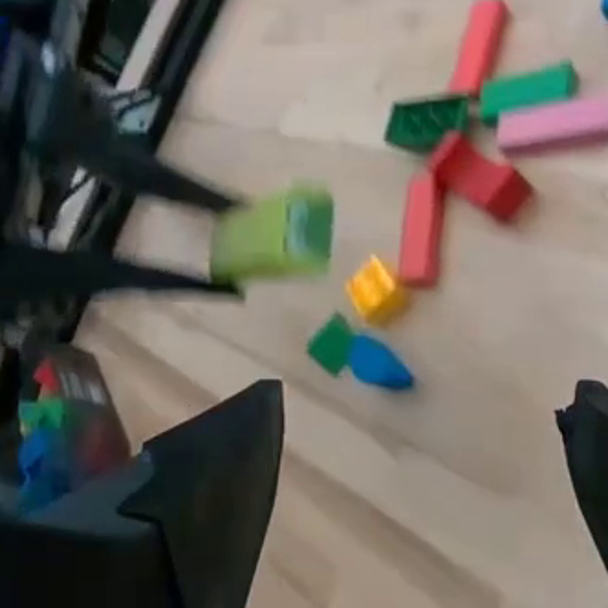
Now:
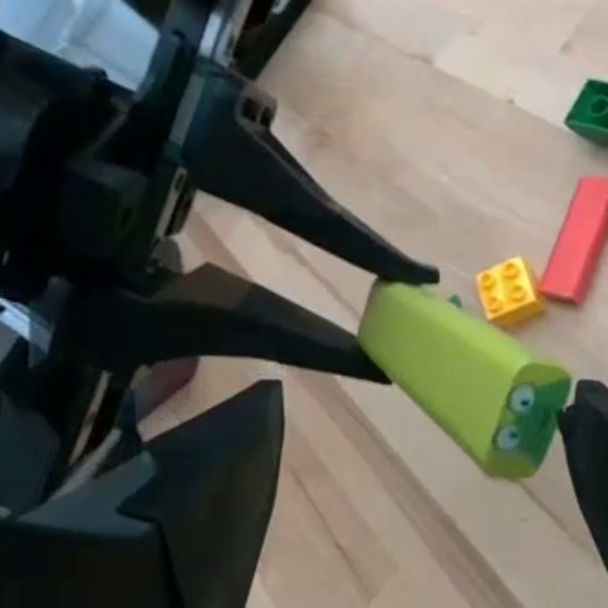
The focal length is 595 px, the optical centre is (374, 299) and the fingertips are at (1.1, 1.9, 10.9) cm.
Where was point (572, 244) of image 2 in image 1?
[414, 233]
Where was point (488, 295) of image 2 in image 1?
[358, 298]
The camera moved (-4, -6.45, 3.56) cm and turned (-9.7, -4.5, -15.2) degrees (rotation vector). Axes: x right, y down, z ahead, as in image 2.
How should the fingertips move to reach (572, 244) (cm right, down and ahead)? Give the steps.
Match in image 1: (414, 233)
Lens distortion: small
With the camera's turn undone = (414, 233) rotated by (9.7, 4.5, 15.2) degrees = (493, 148)
Shift in y = 148 - 244 = -96 px
Pixels from centre = 148 - 299 = -151 px
Depth = (focal length · move down - pixels from centre · move ahead) / shift = (595 · (-6.45) - (-151) · 3.56) / (-96) = (-3837.75 - (-537.56)) / (-96) = -3300.19 / (-96) = 34.4 cm
Right of the camera = (x - centre x) · depth / focal length = (572 - 374) · 34.4 / 595 = 11.4 cm
Down from the camera = (y - centre y) · depth / focal length = (244 - 299) · 34.4 / 595 = -3.2 cm
Offset = (right, down, depth) - fingertips = (11.4, -3.2, 34.4) - (1.1, 1.9, 10.9) = (10.3, -5.1, 23.5) cm
Between the fingers? no
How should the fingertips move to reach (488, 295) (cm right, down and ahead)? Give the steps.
Match in image 1: (358, 298)
Lens distortion: small
With the camera's turn undone = (358, 298) rotated by (9.7, 4.5, 15.2) degrees = (419, 199)
Shift in y = 199 - 295 = -96 px
Pixels from centre = 199 - 299 = -100 px
Depth = (focal length · move down - pixels from centre · move ahead) / shift = (595 · (-6.45) - (-100) · 3.56) / (-96) = (-3837.75 - (-356)) / (-96) = -3481.75 / (-96) = 36.3 cm
Right of the camera = (x - centre x) · depth / focal length = (488 - 374) · 36.3 / 595 = 7.0 cm
Down from the camera = (y - centre y) · depth / focal length = (295 - 299) · 36.3 / 595 = -0.2 cm
Offset = (right, down, depth) - fingertips = (7.0, -0.2, 36.3) - (1.1, 1.9, 10.9) = (5.9, -2.1, 25.4) cm
Between the fingers? no
